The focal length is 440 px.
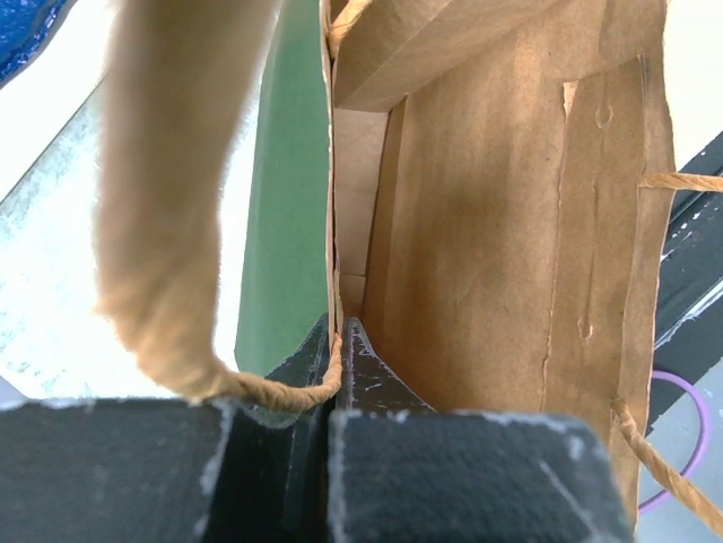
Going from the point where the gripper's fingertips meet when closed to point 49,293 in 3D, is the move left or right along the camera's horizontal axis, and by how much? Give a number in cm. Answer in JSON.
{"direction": "left", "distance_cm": 26.6}

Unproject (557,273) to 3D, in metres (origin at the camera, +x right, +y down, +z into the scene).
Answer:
(0.085, -0.001, 0.190)

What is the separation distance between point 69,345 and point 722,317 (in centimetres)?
58.6

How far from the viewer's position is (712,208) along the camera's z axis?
0.387 meters

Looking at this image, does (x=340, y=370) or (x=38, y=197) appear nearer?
(x=340, y=370)

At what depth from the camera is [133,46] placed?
0.351m

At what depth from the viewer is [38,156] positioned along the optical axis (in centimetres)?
36.6

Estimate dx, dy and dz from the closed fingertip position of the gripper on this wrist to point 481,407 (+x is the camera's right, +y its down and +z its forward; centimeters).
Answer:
(6.6, 4.8, 6.8)

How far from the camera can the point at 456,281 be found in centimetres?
23.7

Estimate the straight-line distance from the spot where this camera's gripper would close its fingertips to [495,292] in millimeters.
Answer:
97

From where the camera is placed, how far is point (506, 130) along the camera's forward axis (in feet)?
0.688

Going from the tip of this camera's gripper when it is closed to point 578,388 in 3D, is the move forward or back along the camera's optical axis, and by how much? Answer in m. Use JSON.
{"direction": "forward", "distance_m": 0.032}

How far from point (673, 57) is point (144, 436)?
1.582 ft

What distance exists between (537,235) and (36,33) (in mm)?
372

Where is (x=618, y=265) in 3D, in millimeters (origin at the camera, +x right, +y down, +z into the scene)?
(100, -4, 170)

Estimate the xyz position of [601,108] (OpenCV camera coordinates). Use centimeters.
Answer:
(9.5, -6.5, 17.2)

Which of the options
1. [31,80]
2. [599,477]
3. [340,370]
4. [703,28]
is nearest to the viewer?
[599,477]

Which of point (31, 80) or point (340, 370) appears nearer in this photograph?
point (340, 370)

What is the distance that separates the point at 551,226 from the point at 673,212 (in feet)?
0.920

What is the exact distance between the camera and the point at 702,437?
410mm

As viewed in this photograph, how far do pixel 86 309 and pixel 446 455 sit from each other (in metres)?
0.431

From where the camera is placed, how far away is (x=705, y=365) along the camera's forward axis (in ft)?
1.313

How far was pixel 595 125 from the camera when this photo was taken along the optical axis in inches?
6.89

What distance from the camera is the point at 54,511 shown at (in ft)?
0.097

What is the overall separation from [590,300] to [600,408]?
0.043 m

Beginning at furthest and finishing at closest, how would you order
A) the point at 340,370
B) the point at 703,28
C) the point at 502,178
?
the point at 703,28 → the point at 502,178 → the point at 340,370

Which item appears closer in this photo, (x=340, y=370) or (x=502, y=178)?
(x=340, y=370)
